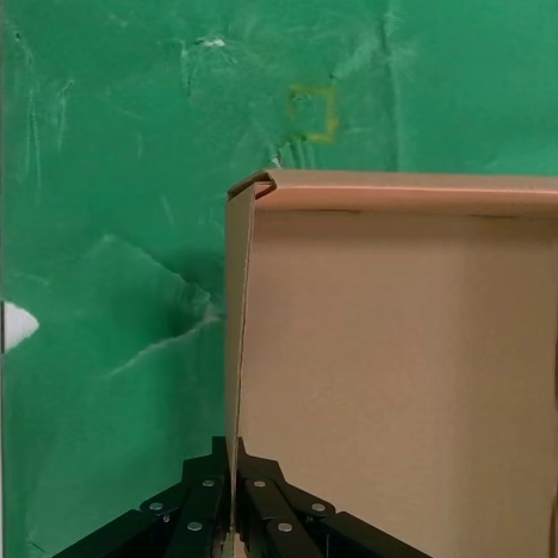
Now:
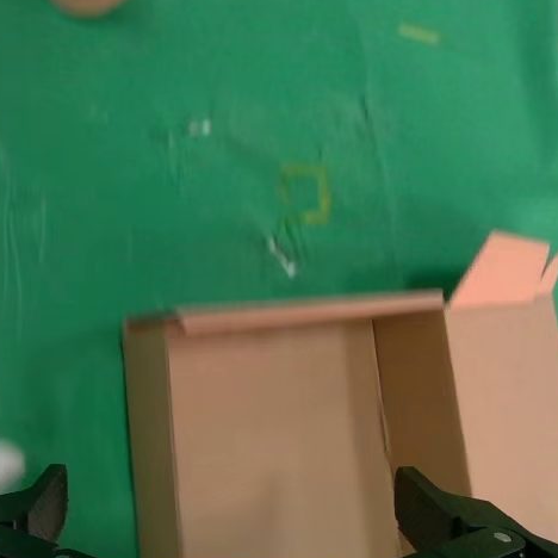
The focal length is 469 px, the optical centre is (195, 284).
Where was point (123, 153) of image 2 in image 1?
[138, 60]
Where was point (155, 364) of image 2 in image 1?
moved
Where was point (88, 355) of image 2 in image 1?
[98, 240]
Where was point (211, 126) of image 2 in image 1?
[224, 42]
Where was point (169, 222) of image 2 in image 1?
[178, 128]
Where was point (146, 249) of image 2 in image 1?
[154, 151]
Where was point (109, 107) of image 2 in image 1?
[127, 16]
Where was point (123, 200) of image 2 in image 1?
[136, 104]
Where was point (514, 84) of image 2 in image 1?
[553, 18]
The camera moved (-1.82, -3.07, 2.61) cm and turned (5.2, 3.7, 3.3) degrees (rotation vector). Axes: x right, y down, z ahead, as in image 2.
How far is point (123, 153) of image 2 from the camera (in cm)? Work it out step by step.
In image 1: (138, 60)
Lens distortion: small
Without the rotation = (138, 60) rotated by (-5.2, -3.7, -3.3) degrees = (98, 113)
Parallax in y = 113 - 153 = -40 px
Pixels from centre = 113 - 284 = -171 px
Depth = (focal length * move down - pixels from centre * move ahead) / parallax = (469 * (-3.07) - (-171) * 2.61) / (-40) = (-1439.83 - (-446.31)) / (-40) = -993.52 / (-40) = 24.8 cm
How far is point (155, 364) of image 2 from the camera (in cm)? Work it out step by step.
In image 1: it moved, so can't triangulate
Estimated depth: about 19.2 cm
